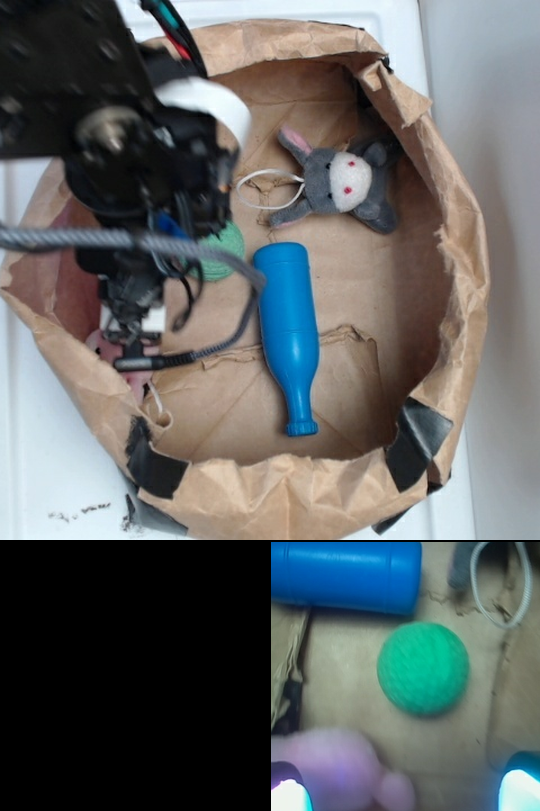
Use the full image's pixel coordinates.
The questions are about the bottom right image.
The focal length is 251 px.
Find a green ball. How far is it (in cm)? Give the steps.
Position in the image: (422, 667)
Endpoints: (376, 668), (469, 668)
Size in pixels = 469 - 376 = 93 px
Actual size: about 4.1 cm
Distance = focal length * actual size / size in pixels = 251 * 4.1 / 93 = 11.1 cm
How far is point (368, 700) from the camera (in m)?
0.133
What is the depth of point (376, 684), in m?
0.134
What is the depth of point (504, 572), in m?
0.132
